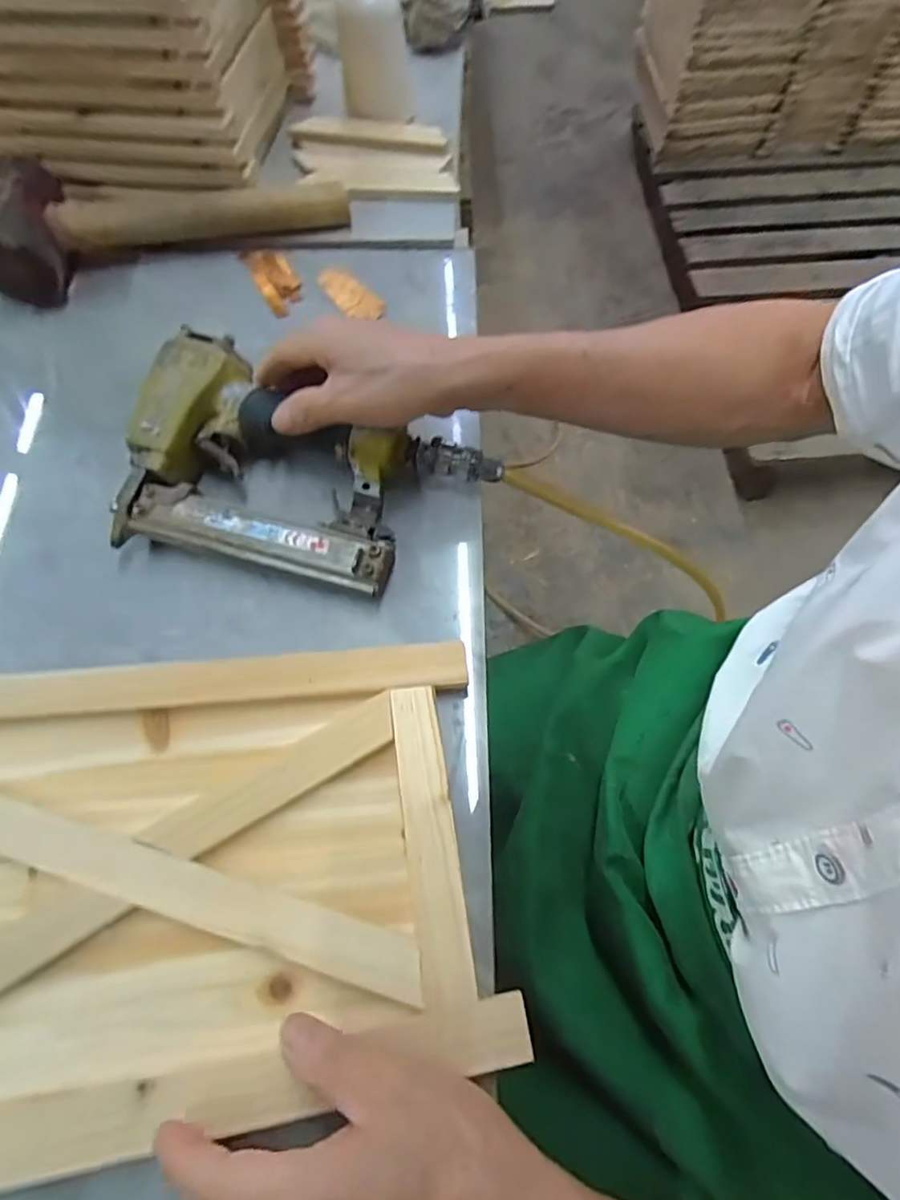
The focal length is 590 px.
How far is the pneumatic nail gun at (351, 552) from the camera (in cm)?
37.8
